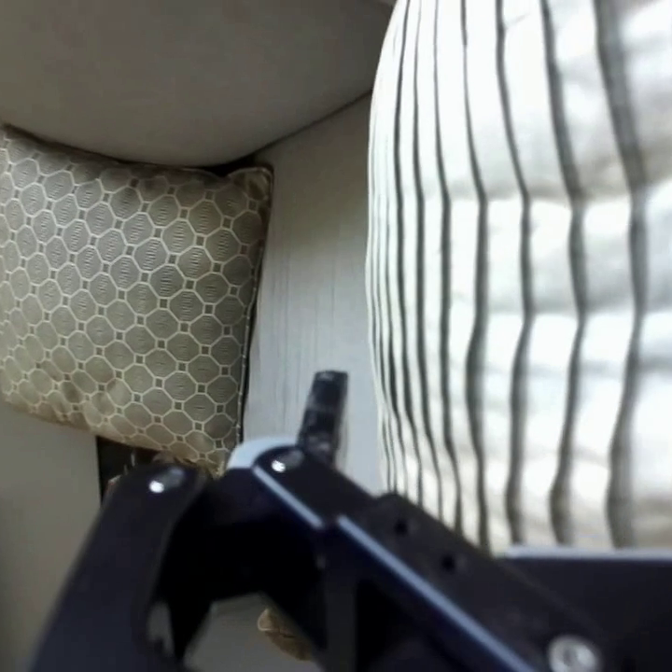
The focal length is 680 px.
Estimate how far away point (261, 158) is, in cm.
91.5
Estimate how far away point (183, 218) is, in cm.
89.3
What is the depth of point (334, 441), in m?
0.129
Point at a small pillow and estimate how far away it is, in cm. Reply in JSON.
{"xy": [129, 236], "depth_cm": 88.2}
